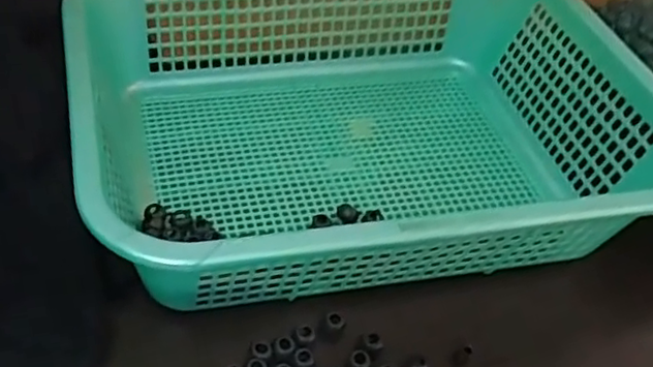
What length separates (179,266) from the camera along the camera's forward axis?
32.3 cm

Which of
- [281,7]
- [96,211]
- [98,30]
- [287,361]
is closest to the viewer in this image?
[96,211]

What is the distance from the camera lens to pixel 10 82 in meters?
0.371

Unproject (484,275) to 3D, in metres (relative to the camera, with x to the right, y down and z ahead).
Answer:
(0.106, 0.064, 0.475)

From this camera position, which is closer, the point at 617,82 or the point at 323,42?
the point at 617,82

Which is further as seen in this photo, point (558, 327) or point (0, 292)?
point (558, 327)

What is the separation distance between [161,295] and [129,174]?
107 mm

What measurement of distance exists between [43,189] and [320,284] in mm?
178

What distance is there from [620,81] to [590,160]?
5.8 cm

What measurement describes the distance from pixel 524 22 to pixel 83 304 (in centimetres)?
42.3

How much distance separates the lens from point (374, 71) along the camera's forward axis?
61.7 cm

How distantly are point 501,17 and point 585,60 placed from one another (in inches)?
3.71

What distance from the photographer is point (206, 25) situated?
0.552 meters

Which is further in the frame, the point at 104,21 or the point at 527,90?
the point at 527,90

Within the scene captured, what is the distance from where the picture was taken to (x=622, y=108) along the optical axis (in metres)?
0.502

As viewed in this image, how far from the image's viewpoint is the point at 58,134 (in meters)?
0.375

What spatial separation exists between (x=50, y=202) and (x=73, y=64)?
0.099 m

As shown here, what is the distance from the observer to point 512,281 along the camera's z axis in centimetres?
47.8

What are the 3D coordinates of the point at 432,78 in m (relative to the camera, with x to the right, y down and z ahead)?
(0.091, -0.093, 0.626)

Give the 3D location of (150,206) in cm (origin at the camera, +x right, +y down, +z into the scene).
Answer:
(-12.5, 1.6, 45.7)

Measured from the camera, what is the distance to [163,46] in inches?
21.54

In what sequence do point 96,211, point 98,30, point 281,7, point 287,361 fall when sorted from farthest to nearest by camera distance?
point 281,7 → point 98,30 → point 287,361 → point 96,211

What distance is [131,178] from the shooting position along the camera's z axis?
1.514 ft
